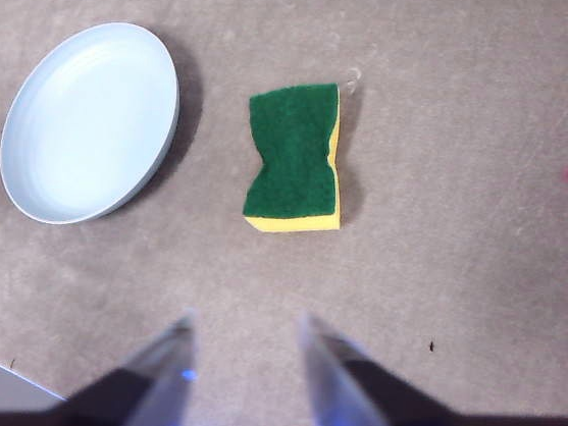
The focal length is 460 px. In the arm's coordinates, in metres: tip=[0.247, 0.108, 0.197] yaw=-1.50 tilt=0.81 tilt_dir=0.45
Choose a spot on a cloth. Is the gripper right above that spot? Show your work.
Cloth: at (295, 157)
Going straight down, the gripper lands at: (352, 373)
Error right in the image: about -0.022 m
Error up in the image: about 0.141 m
Image right, in the arm's axes = (cos(yaw), sin(yaw)) = (cos(-1.50), sin(-1.50)) = (0.071, -0.997)
Image up, in the arm's axes = (-sin(yaw), cos(yaw)) = (0.997, 0.071)
Move = error right * image right + error up * image up = -0.022 * (0.071, -0.997) + 0.141 * (0.997, 0.071) = (0.139, 0.032) m
New position = tip + move = (0.247, 0.108) + (0.139, 0.032) = (0.386, 0.140) m
Distance to move = sqrt(0.139^2 + 0.032^2) = 0.143 m
Lined up (within 0.02 m)? 0.143 >= 0.02, so no
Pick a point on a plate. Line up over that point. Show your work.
Plate: at (91, 119)
Going straight down, the gripper lands at: (352, 373)
Error right in the image: about -0.228 m
Error up in the image: about 0.237 m
Image right, in the arm's axes = (cos(yaw), sin(yaw)) = (cos(-1.50), sin(-1.50)) = (0.071, -0.997)
Image up, in the arm's axes = (-sin(yaw), cos(yaw)) = (0.997, 0.071)
Move = error right * image right + error up * image up = -0.228 * (0.071, -0.997) + 0.237 * (0.997, 0.071) = (0.220, 0.244) m
New position = tip + move = (0.247, 0.108) + (0.220, 0.244) = (0.467, 0.352) m
Distance to move = sqrt(0.220^2 + 0.244^2) = 0.329 m
Lined up before moving (within 0.02 m)? 0.329 >= 0.02, so no
